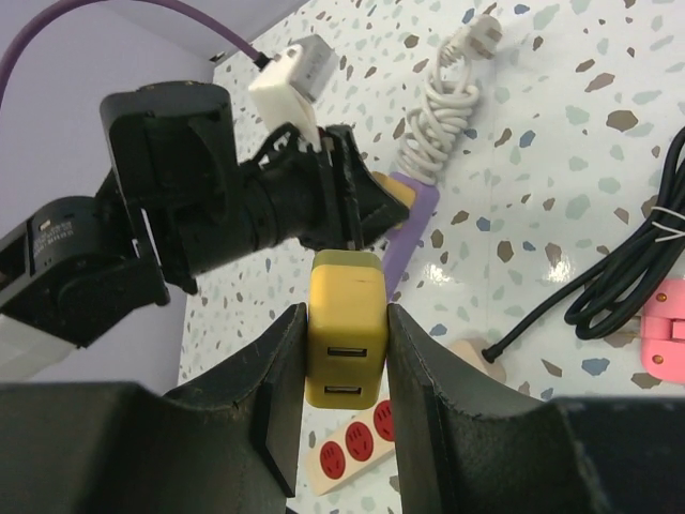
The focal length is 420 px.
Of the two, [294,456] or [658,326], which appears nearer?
[294,456]

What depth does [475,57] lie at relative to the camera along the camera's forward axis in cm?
38.9

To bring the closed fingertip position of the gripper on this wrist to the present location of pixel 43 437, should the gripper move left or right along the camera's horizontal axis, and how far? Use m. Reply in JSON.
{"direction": "left", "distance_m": 0.022}

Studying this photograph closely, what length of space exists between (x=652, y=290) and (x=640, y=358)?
0.05m

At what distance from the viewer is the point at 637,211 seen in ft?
0.98

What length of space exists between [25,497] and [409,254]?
1.336 ft

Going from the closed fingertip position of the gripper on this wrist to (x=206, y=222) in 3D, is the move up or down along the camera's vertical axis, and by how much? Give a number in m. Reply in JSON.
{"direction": "up", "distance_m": 0.044}

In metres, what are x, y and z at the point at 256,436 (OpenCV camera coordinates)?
(-0.017, 0.031, 0.074)

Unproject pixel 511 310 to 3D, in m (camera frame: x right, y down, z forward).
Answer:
(0.135, 0.039, 0.355)

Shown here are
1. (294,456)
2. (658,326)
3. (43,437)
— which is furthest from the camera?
(658,326)

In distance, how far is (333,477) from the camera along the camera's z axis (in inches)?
16.95

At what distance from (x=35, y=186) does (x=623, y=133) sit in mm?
794

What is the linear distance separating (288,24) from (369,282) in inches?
25.76

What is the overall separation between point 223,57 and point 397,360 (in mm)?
889

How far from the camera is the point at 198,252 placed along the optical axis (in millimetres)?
269

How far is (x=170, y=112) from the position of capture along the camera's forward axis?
0.22 metres

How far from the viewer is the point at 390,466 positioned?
41.8 cm

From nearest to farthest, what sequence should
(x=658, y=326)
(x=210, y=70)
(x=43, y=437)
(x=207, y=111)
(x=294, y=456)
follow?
(x=43, y=437) → (x=294, y=456) → (x=207, y=111) → (x=658, y=326) → (x=210, y=70)

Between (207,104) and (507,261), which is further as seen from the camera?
(507,261)

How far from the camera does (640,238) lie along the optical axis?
0.28m

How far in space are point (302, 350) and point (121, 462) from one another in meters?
0.10

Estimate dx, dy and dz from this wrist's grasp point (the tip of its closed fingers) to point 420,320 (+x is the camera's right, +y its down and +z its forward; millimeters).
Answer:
(70, 39, 268)

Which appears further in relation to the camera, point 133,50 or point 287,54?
point 133,50

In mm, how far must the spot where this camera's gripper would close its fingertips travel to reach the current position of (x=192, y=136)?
147

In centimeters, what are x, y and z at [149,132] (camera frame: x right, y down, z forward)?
(-10.6, -6.9, 22.1)

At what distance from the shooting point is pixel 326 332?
12.9cm

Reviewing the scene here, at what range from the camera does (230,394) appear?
2.85 inches
